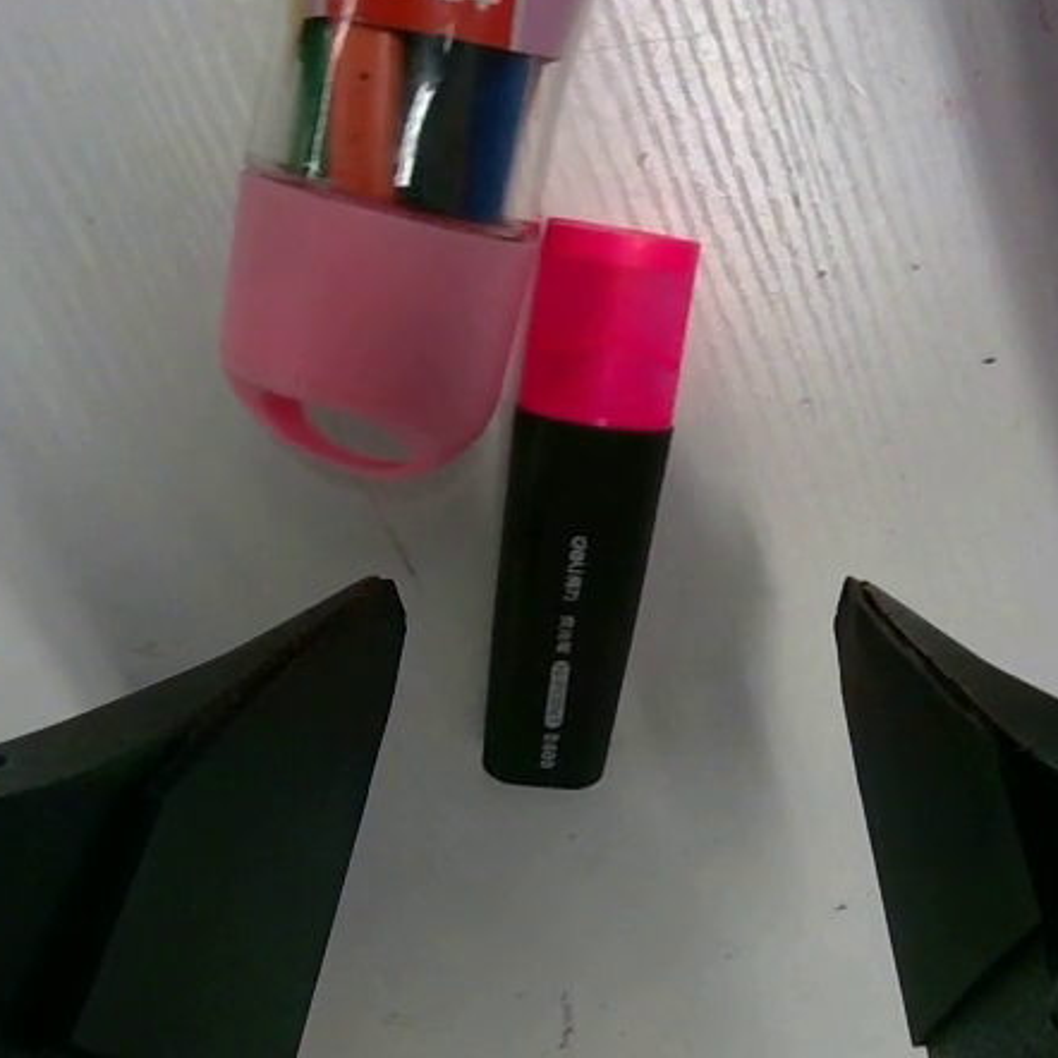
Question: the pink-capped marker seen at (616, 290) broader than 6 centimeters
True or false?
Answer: False

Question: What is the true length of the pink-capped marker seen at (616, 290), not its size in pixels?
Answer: About 10.3 centimeters

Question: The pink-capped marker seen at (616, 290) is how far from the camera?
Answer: About 15.2 centimeters

